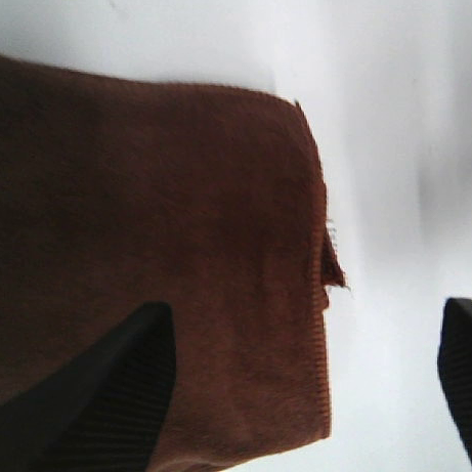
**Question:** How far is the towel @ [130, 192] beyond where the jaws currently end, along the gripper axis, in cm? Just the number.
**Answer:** 7.4

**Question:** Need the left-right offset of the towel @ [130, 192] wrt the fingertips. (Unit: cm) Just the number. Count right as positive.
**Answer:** -6.3

